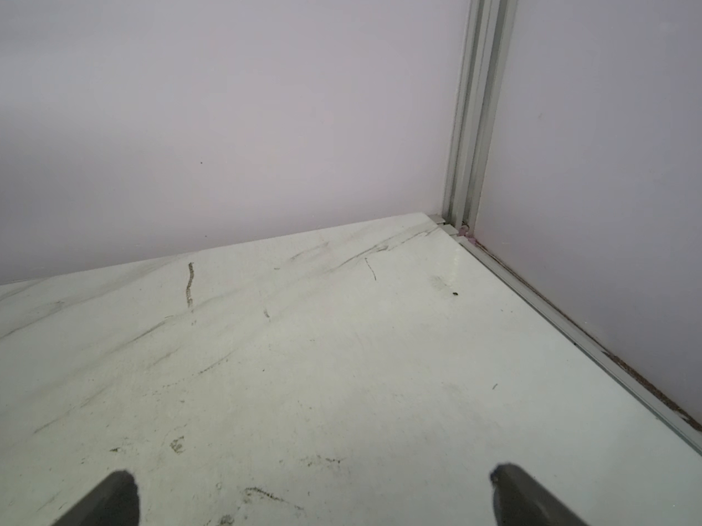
### How far is the spot at pixel (419, 326) from where the picture was taken? Give it in mm. Digits only.
303

### Does the camera see the spot at pixel (464, 79) from a shorter distance than the spot at pixel (362, 345)?
No

### Range to the spot at pixel (429, 493)? Give it in mm. Digits only.
198

### Is the spot at pixel (404, 61) set back farther from the camera than the spot at pixel (487, 313)?
Yes

### Tell me the distance between the camera and the spot at pixel (200, 11). Give it in mm. Digits only.
317

